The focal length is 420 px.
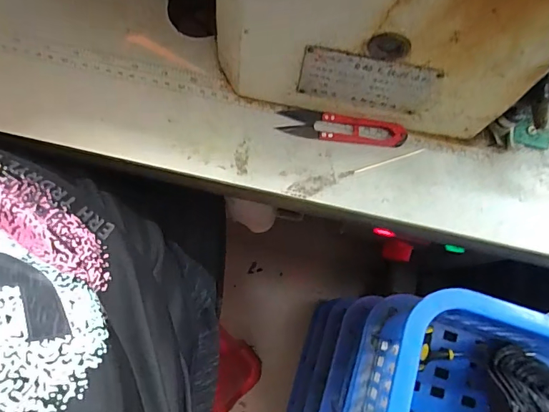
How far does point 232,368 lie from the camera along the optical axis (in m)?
0.85

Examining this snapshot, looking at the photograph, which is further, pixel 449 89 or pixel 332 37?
pixel 449 89

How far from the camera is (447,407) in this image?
473mm

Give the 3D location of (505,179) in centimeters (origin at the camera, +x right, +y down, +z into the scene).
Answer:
(18.6, -2.2, 34.2)

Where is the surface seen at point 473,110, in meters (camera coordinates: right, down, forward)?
(0.142, -0.068, 0.302)

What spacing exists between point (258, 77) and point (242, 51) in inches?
1.20

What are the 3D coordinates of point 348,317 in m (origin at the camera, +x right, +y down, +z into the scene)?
(0.107, 0.161, 0.613)

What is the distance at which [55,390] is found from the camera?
158 mm

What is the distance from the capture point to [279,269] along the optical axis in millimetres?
1022

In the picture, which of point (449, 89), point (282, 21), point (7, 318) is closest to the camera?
point (7, 318)

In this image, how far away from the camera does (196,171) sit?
33.4cm

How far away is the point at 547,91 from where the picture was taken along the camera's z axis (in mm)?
275

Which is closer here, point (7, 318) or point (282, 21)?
point (7, 318)

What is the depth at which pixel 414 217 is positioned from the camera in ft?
1.08

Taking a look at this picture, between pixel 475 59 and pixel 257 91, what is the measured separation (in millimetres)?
156

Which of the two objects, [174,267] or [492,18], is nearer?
[492,18]

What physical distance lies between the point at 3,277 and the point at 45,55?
24.5cm

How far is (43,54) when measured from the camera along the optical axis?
0.35 metres

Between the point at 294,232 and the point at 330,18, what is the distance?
78.5 cm

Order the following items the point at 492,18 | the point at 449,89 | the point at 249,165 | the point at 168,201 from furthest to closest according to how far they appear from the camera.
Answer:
the point at 168,201 > the point at 249,165 > the point at 449,89 > the point at 492,18

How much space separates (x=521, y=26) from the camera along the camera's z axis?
214 millimetres

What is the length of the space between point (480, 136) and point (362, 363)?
27.1 cm

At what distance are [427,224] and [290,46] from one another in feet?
0.56
